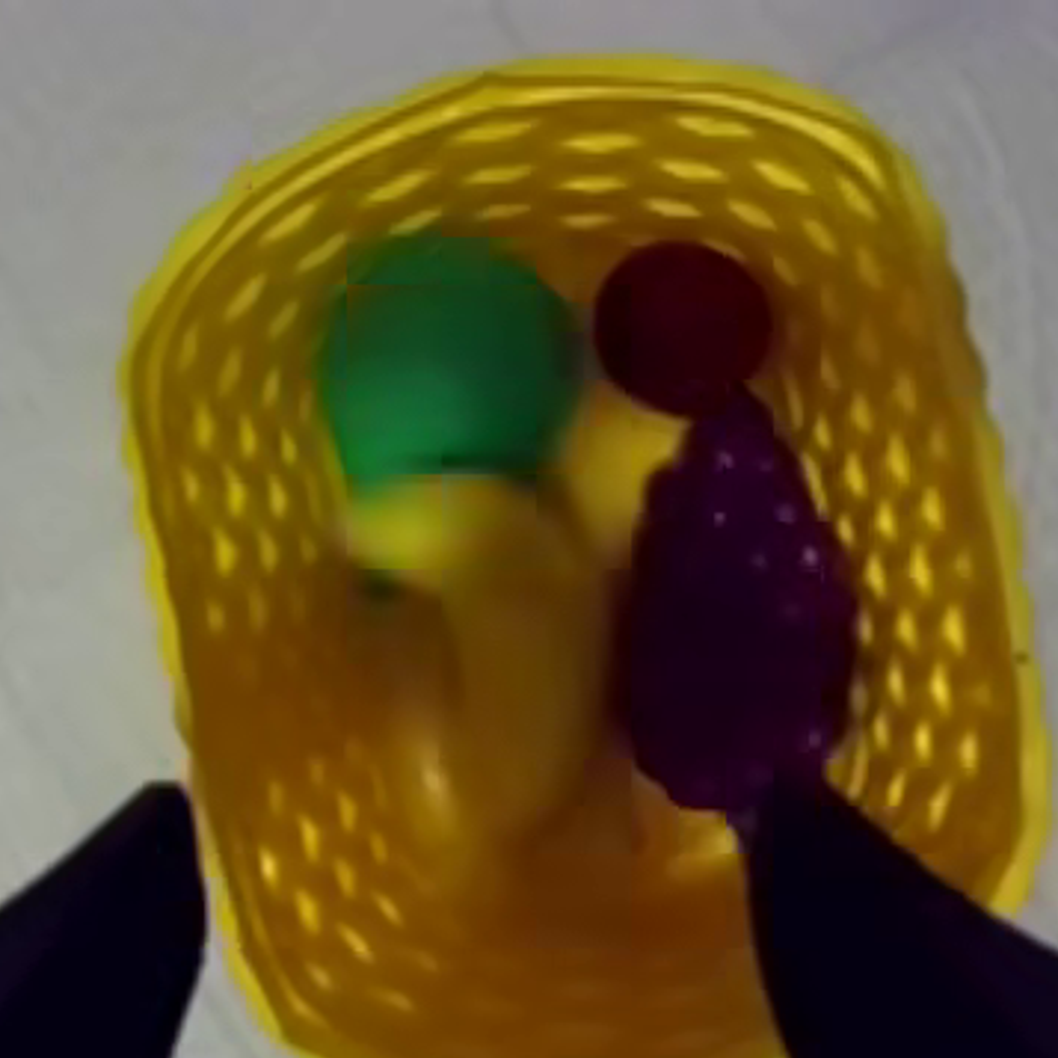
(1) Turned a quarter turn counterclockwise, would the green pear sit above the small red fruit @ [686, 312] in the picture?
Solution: No
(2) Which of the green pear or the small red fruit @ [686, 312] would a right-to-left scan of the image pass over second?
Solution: The green pear
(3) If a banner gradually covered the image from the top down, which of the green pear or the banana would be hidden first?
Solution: The green pear
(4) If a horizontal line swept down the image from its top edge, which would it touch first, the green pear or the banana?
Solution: The green pear
